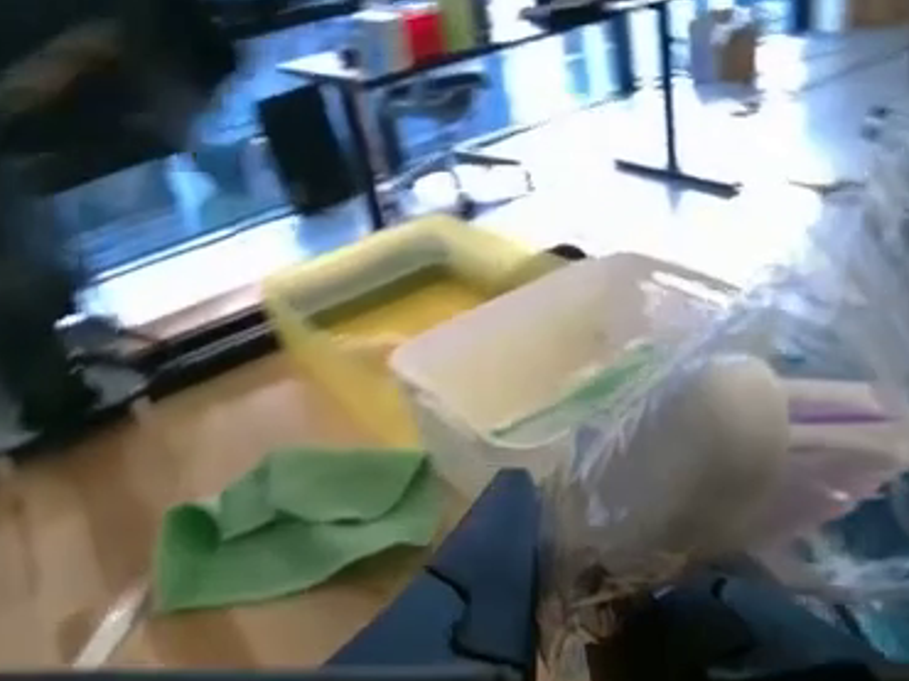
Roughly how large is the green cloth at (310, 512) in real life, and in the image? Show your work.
Real span: about 17.0 cm
Endpoints: (152, 571), (429, 469)
Span in pixels = sqrt((429 - 152)^2 + (571 - 469)^2) = 295 px
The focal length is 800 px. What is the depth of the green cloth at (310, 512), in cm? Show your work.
Distance from the camera = focal length * real span / span in pixels = 800 * 17.0 / 295 = 46.1 cm
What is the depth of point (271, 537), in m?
0.474
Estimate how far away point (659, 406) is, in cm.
7.1
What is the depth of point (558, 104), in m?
4.322
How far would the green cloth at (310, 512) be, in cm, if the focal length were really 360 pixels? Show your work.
Distance from the camera = focal length * real span / span in pixels = 360 * 17.0 / 295 = 20.7 cm
